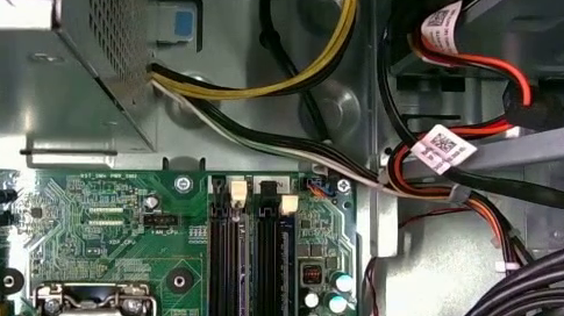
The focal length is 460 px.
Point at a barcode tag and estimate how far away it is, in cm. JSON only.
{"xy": [442, 149], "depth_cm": 13.9}
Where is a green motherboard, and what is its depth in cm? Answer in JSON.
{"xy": [30, 304], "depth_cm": 20.2}
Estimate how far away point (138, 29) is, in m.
0.158
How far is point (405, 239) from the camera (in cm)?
22.8
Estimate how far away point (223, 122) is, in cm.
20.1
